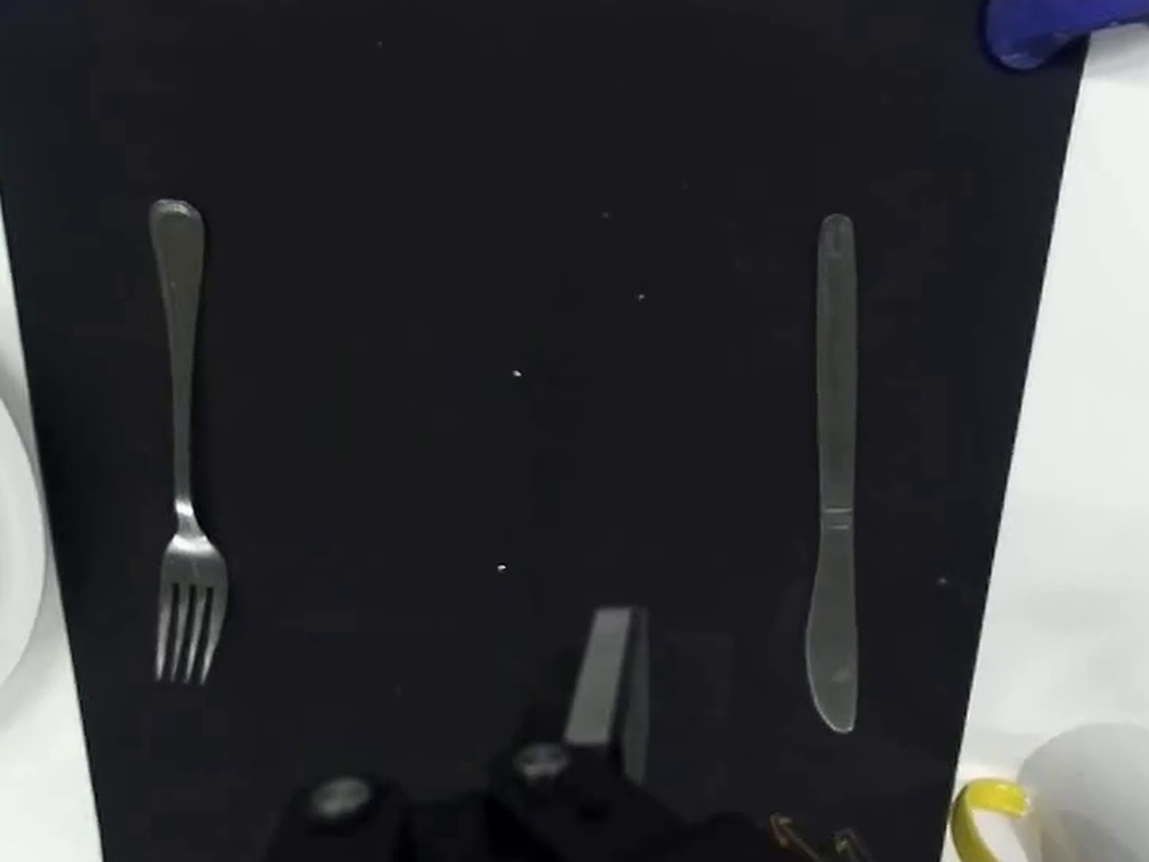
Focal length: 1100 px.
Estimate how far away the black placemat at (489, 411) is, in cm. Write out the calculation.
Real size ~ 36.9 cm
Edge pixels: (40, 449), (1024, 367)
Apparent size = sqrt((1024 - 40)**2 + (449 - 367)**2) = 987 px
Depth = focal length * real size / apparent size = 1100 * 36.9 / 987 = 41.1 cm
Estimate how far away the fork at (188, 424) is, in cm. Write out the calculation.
Real size ~ 18.9 cm
Edge pixels: (185, 202), (192, 682)
Apparent size = sqrt((192 - 185)**2 + (682 - 202)**2) = 480 px
Depth = focal length * real size / apparent size = 1100 * 18.9 / 480 = 43.3 cm
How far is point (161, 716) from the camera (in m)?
0.452
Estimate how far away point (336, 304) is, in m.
0.394
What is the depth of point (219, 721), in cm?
45.3
